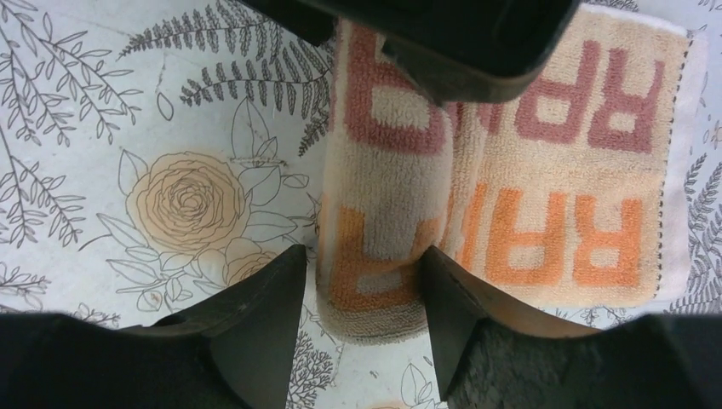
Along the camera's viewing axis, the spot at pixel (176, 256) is 140 mm out.
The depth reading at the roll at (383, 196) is 119 mm.
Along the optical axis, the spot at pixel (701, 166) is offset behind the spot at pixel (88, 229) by 79 mm.
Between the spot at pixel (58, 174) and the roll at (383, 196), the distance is 110 mm.
